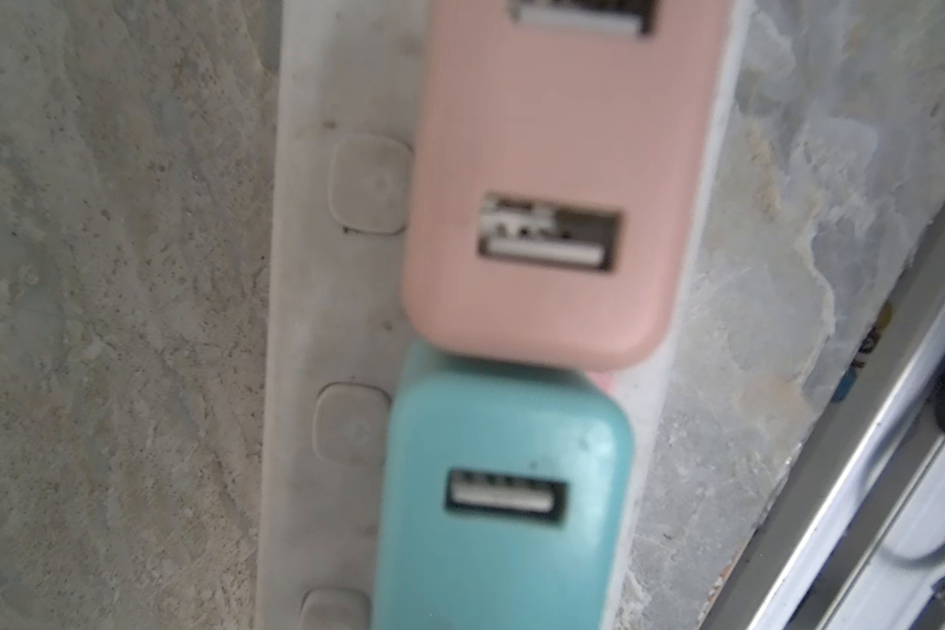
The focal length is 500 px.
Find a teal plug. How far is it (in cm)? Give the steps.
Pixel: (497, 559)
Edges: (375, 567), (606, 594)
Size in the image = √((606 - 375)² + (594 - 567)²) = 233 px
Real size ≈ 2.5 cm
Depth = focal length · real size / size in the image = 500 · 2.5 / 233 = 5.4 cm
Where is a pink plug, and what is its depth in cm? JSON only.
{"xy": [564, 135], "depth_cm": 4.3}
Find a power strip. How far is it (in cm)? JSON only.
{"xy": [318, 289], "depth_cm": 9.2}
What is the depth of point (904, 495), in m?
0.128
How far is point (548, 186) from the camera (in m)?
0.044
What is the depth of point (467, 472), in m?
0.054
